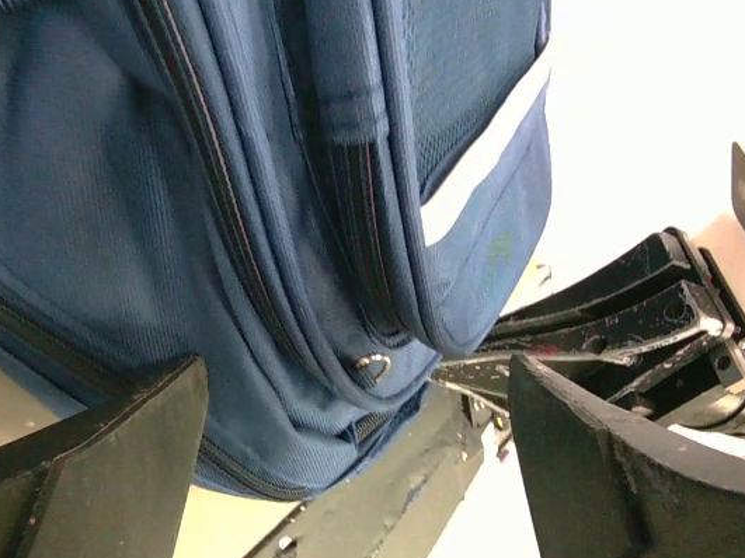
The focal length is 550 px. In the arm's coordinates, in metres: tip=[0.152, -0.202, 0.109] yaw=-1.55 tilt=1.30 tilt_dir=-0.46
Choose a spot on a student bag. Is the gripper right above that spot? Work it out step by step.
Student bag: pixel (105, 174)
Going straight down, the gripper lands at: (354, 369)
Error right in the picture ≈ -0.065 m
Error up in the picture ≈ 0.038 m
Picture right, in the arm's axes = (cos(yaw), sin(yaw)) = (cos(-1.55), sin(-1.55)) = (0.021, -1.000)
Picture up, in the arm's axes = (-sin(yaw), cos(yaw)) = (1.000, 0.021)
Move = error right × picture right + error up × picture up = -0.065 × (0.021, -1.000) + 0.038 × (1.000, 0.021) = (0.037, 0.066) m
Goal = tip + move = (0.152, -0.202) + (0.037, 0.066) = (0.189, -0.136) m
Distance to move = √(0.037² + 0.066²) = 0.076 m
Lined up (within 0.02 m)? 0.076 ≥ 0.02, so no
